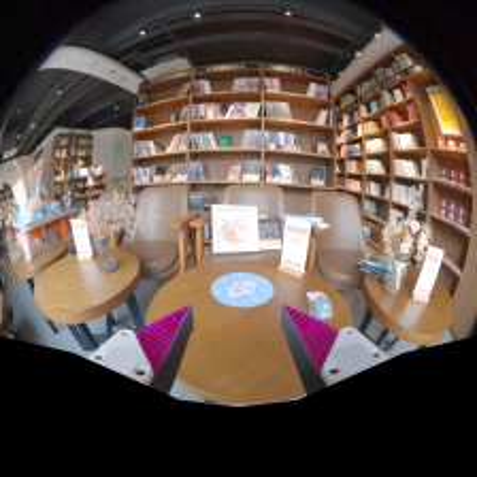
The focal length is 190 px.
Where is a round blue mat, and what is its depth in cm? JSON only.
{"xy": [243, 290], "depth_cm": 57.9}
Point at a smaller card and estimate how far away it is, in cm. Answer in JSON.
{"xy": [297, 252], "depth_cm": 66.7}
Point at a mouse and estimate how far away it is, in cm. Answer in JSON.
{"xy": [318, 305], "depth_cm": 45.0}
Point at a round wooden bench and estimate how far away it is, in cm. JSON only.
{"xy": [239, 352], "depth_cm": 34.8}
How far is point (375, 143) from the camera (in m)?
2.02
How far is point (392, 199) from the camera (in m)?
1.82
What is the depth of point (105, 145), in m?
4.61
